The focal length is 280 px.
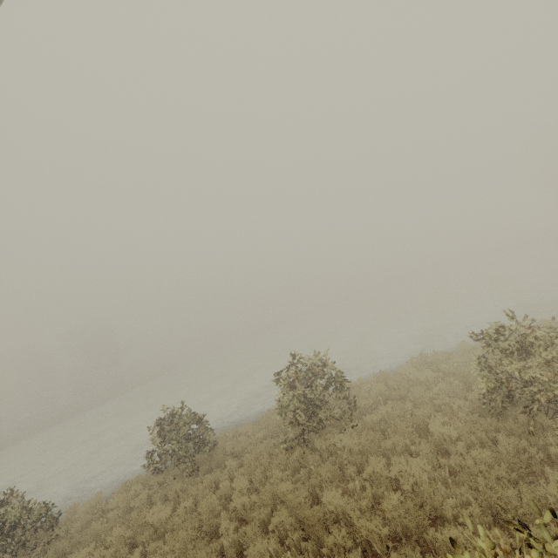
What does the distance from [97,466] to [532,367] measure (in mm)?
20419

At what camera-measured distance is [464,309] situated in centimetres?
2116

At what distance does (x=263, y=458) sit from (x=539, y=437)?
745cm

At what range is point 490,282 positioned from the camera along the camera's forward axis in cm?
2872

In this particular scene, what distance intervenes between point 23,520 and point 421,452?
1152cm

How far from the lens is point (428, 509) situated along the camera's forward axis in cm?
518

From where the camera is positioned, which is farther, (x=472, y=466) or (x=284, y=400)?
(x=284, y=400)

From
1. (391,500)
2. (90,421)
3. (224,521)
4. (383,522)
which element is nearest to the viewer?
(383,522)

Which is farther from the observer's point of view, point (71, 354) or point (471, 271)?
point (71, 354)

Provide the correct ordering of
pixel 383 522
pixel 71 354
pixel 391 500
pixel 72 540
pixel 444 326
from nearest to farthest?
pixel 383 522 < pixel 391 500 < pixel 72 540 < pixel 444 326 < pixel 71 354

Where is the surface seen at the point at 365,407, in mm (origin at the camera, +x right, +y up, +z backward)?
(3143, -4660, -10109)

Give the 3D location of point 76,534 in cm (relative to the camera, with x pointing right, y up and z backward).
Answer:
(-607, -767, -836)

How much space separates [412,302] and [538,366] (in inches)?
1176

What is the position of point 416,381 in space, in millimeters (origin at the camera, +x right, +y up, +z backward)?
(5276, -3936, -10719)

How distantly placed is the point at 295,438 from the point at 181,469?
468 centimetres

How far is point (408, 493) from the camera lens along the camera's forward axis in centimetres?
591

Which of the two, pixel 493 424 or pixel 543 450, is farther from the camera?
pixel 493 424

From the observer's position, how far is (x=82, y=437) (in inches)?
982

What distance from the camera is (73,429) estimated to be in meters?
30.1
